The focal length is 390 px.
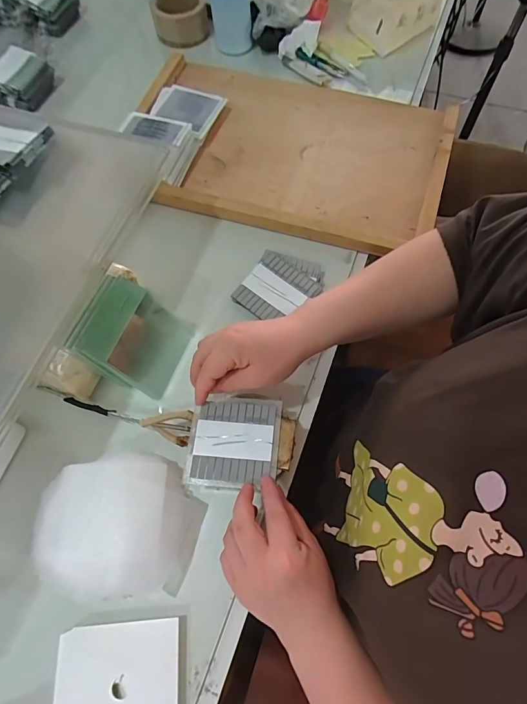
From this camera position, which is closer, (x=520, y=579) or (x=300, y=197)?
(x=520, y=579)

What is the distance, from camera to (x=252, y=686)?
0.624 meters

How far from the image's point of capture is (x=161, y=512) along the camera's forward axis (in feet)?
1.183

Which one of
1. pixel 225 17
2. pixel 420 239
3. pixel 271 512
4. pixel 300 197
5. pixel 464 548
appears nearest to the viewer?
pixel 464 548

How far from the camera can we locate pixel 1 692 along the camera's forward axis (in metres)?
0.338

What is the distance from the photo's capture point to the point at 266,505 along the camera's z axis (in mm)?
335

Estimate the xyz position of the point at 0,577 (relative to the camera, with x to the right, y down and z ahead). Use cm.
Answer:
(-26.9, 23.2, 39.4)

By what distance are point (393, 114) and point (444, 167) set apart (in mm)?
133

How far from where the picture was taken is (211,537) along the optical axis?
0.386 meters

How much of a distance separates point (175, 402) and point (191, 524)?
137 millimetres

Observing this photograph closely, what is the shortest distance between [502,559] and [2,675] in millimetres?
439

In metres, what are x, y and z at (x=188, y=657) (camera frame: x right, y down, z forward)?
(-0.070, 0.283, 0.341)

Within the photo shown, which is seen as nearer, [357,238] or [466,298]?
[466,298]

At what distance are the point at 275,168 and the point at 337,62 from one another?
0.306 meters

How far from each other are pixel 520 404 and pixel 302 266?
328mm

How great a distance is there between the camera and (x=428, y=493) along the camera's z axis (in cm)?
26.3

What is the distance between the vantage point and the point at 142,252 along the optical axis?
594 millimetres

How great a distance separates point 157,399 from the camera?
17.83 inches

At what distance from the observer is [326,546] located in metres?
0.376

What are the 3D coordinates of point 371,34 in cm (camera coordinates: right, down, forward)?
(20.2, -58.7, 75.1)

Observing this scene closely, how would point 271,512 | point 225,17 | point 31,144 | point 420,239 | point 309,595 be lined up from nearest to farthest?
point 309,595 → point 271,512 → point 420,239 → point 31,144 → point 225,17

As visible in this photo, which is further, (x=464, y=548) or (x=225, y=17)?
(x=225, y=17)

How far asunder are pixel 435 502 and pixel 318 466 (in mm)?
211
